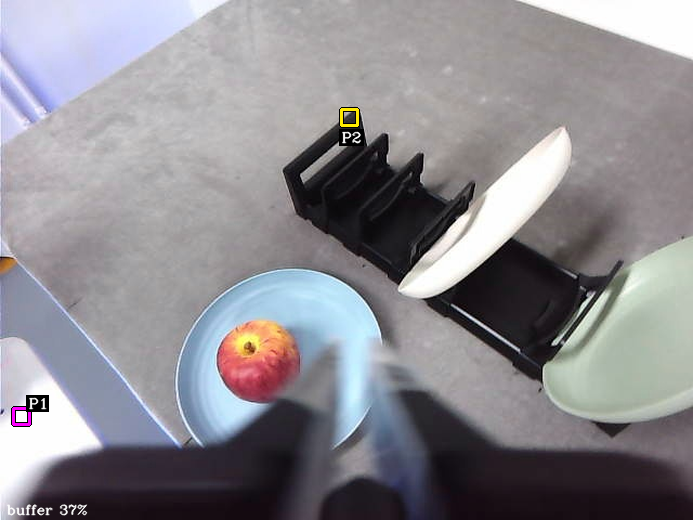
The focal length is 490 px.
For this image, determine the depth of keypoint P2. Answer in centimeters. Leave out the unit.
56.0
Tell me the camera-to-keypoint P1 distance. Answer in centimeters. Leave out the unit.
52.5
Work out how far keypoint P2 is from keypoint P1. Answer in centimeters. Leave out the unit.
48.5
